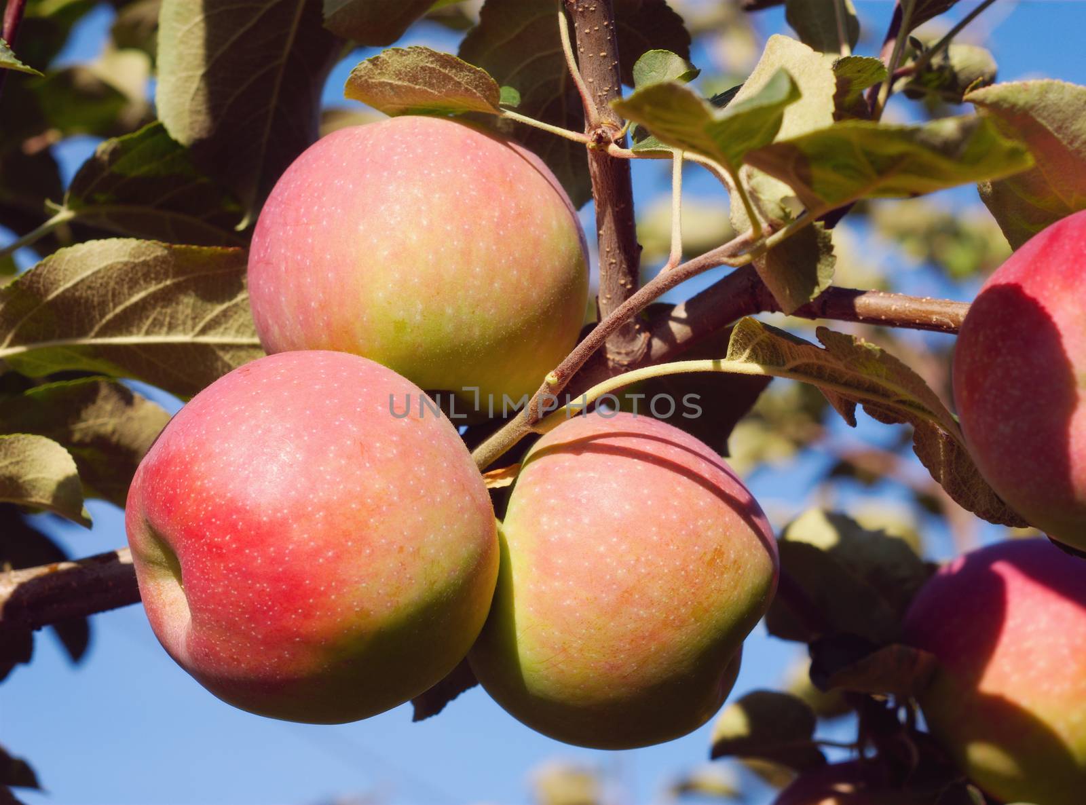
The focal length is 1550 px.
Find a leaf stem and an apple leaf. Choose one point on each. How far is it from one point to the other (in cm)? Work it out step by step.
Leaf stem: at (676, 211), depth ≈ 33.4 cm
Apple leaf: at (879, 399), depth ≈ 33.4 cm
Gap across the image ≈ 6.0 cm
Depth gap = 33.4 − 33.4 = 0.0 cm
Distance = √(gap across the image² + depth gap²) = √(6.0² + 0.0²) = 6.0 cm
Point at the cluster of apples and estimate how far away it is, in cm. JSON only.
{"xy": [400, 504], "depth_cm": 31.2}
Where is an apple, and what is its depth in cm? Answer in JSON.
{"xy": [311, 540], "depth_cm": 30.6}
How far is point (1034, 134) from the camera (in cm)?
30.5
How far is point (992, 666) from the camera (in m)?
0.409
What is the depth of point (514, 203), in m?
0.353
